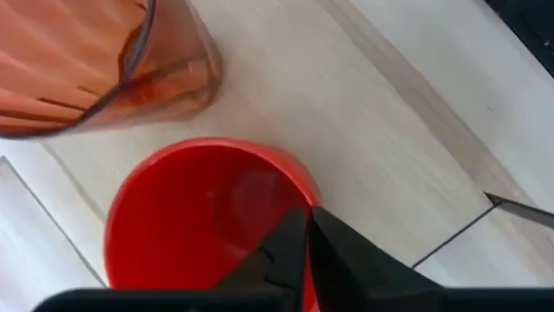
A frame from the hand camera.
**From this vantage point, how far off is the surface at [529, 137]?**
9.2 in

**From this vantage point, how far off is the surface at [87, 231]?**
10.8 in

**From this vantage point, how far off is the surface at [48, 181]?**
10.9 in

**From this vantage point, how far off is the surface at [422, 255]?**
9.6 in

